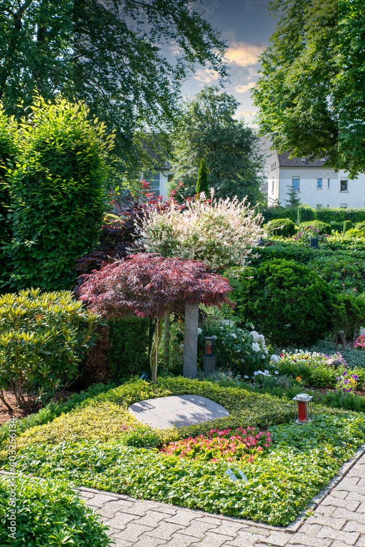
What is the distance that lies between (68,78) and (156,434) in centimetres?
1187

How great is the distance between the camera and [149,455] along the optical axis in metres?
3.83

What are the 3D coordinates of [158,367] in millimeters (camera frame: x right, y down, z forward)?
(-405, 1625, 7043)

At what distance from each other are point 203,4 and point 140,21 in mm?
2500

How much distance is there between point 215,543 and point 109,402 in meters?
2.73

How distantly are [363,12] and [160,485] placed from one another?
1849 centimetres

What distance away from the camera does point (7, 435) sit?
4250 millimetres

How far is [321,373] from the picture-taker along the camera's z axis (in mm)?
6727

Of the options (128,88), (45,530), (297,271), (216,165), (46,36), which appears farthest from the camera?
(216,165)

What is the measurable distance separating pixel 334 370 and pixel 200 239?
10.5 feet

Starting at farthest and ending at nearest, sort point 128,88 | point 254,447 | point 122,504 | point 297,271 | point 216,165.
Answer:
point 216,165 > point 128,88 > point 297,271 > point 254,447 > point 122,504

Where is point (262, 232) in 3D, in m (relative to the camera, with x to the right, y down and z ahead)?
(1.56, -0.80, 7.96)

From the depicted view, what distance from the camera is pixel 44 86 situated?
11.6 meters

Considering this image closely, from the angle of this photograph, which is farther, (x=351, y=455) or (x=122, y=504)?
(x=351, y=455)

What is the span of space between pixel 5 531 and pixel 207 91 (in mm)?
34952

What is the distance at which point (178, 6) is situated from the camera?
15500 millimetres

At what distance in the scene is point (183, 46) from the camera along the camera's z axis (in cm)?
1592

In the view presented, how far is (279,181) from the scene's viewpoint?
42531mm

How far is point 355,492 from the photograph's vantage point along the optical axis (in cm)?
339

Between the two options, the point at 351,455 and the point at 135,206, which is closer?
the point at 351,455

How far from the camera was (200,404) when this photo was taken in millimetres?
5176

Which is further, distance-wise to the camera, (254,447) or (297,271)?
(297,271)

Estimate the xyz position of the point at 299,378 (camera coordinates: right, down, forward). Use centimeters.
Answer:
(193, 174, 676)
